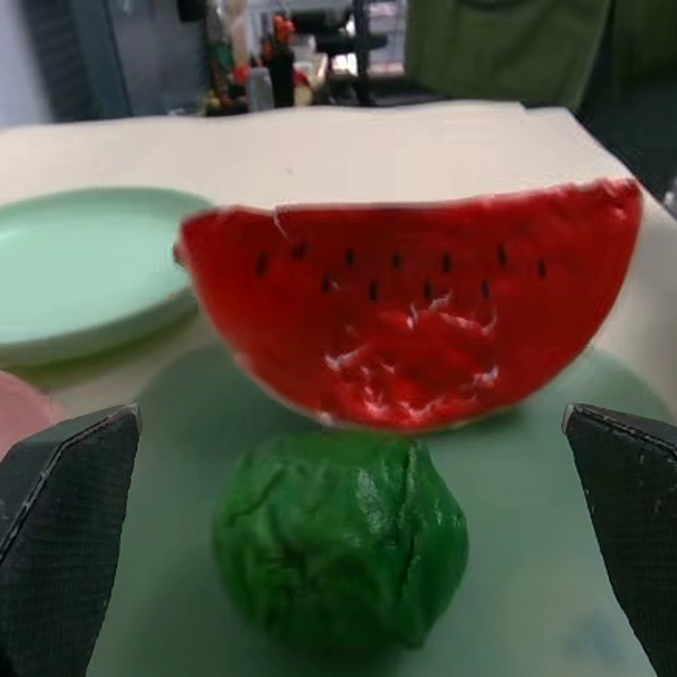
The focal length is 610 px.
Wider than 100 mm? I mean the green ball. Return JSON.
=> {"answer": false}
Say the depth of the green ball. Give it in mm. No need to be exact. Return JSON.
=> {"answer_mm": 128}
